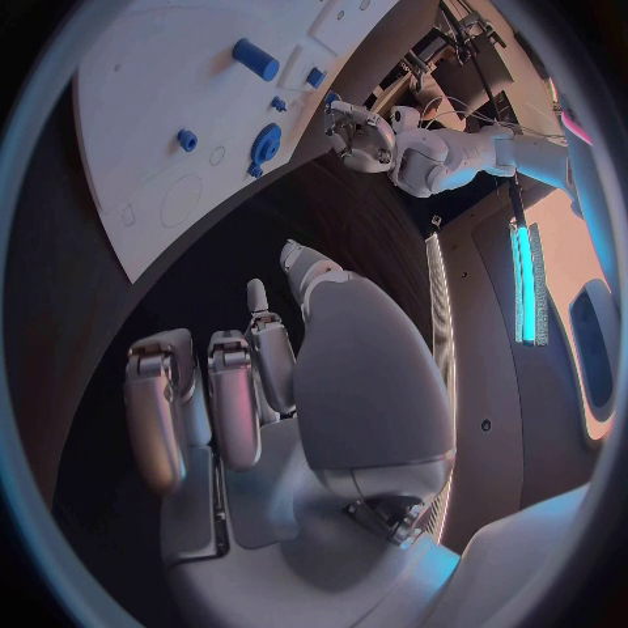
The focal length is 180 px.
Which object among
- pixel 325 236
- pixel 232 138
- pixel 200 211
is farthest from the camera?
pixel 325 236

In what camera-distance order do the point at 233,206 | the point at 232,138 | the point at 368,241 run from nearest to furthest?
1. the point at 232,138
2. the point at 233,206
3. the point at 368,241

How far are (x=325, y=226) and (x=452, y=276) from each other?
1.83m

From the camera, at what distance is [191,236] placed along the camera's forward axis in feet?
0.86

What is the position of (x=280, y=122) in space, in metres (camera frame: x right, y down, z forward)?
(-0.047, -0.252, 0.221)

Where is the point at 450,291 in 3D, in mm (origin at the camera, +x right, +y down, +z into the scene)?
(1614, -209, 1627)

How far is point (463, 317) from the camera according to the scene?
1340 mm

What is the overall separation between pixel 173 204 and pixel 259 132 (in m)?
0.15

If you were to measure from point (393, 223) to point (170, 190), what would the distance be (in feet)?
6.44

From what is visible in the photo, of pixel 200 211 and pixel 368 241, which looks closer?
pixel 200 211

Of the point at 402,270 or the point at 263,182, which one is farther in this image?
the point at 402,270

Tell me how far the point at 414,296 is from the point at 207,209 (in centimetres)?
165.8

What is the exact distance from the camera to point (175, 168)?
0.12 meters

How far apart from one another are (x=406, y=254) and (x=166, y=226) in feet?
6.28

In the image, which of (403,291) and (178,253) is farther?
(403,291)

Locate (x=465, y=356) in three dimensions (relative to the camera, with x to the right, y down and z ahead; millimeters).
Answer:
(1351, 296, 1159)

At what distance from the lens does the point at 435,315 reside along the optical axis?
1.65 metres

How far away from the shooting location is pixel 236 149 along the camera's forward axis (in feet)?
0.62

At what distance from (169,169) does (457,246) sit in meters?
2.83

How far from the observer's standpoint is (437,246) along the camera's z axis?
2.19 metres

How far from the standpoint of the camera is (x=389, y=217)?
64.40 inches

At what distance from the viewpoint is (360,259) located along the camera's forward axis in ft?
3.36

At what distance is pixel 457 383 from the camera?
3.628ft
